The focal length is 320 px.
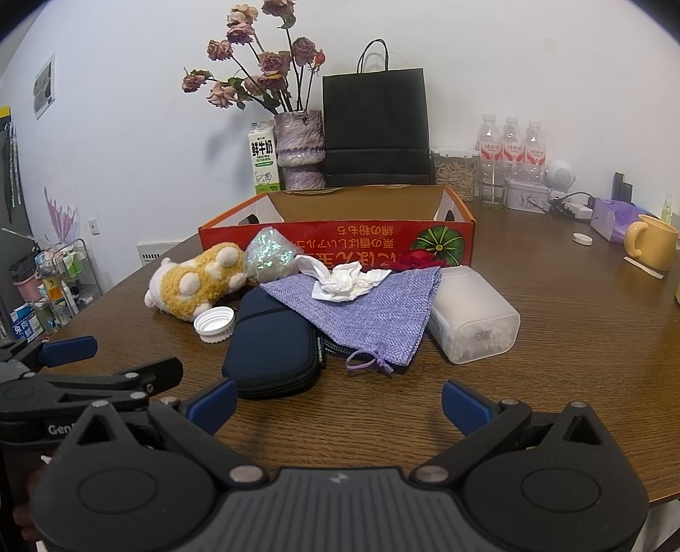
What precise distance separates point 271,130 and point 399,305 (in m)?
0.729

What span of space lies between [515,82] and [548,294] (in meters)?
0.654

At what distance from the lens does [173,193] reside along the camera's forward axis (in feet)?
3.410

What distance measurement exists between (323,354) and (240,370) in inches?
2.39

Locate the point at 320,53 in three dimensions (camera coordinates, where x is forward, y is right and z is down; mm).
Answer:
(510, -43, -539)

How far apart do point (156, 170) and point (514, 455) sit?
52.88 inches

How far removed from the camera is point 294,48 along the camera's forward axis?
53.1 centimetres

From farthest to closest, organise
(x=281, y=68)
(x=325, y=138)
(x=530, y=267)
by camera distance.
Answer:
(x=325, y=138), (x=281, y=68), (x=530, y=267)

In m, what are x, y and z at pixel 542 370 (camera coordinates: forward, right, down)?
(0.210, 0.160, 0.051)

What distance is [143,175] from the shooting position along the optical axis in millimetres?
1031

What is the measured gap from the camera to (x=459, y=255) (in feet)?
1.064

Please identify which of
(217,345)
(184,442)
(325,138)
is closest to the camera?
(184,442)

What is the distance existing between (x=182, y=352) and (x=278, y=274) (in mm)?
123

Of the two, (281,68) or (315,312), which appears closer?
(315,312)

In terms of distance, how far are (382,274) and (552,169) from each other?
26.31 inches

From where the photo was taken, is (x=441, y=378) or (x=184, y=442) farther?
(x=441, y=378)

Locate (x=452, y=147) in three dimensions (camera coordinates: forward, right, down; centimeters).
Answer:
(71.9, 29.3, -41.8)

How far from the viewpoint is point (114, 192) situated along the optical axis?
1.115 metres

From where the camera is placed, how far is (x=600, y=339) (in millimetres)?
227

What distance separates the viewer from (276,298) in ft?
0.856

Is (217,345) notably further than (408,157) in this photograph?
No

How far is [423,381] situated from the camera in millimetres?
219

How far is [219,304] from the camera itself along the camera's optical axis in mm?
342
